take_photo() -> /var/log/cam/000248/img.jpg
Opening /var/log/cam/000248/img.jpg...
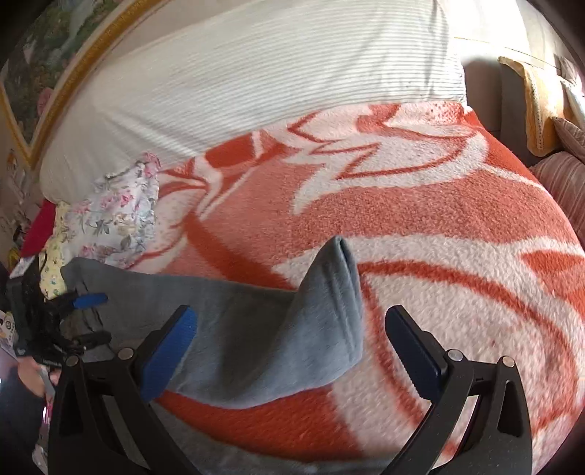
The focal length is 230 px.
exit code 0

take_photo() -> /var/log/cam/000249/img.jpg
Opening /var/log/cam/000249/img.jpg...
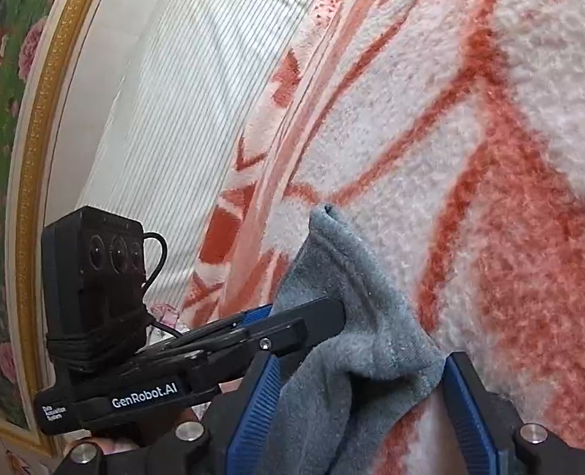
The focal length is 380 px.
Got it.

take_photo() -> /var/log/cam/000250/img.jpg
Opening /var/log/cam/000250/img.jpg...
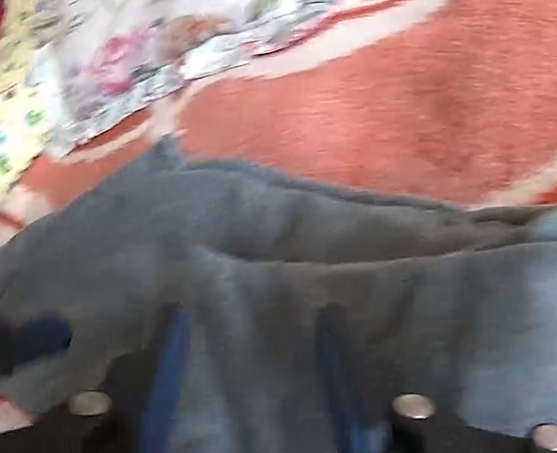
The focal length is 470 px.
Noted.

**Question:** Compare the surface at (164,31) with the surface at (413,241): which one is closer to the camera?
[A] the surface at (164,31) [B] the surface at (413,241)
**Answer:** B

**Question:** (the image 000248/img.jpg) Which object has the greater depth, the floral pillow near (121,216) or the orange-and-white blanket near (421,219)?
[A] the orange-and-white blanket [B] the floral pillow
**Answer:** B

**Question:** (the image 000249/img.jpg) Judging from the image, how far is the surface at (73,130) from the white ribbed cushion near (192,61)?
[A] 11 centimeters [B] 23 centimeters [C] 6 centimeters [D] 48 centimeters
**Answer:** D

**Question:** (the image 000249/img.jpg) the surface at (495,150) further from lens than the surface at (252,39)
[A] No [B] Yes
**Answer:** A

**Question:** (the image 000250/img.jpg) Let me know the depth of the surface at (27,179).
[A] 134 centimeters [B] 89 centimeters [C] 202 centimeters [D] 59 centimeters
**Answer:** D

